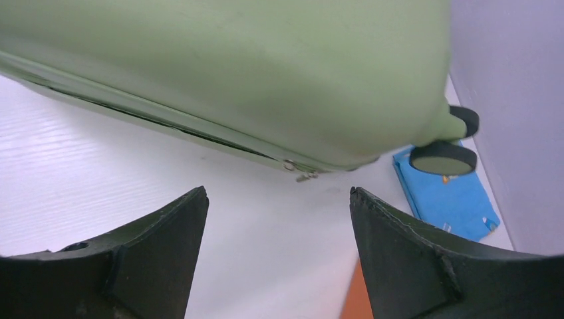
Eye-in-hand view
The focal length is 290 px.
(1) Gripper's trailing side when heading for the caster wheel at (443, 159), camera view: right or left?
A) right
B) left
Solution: B
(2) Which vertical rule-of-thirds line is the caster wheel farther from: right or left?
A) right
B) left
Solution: B
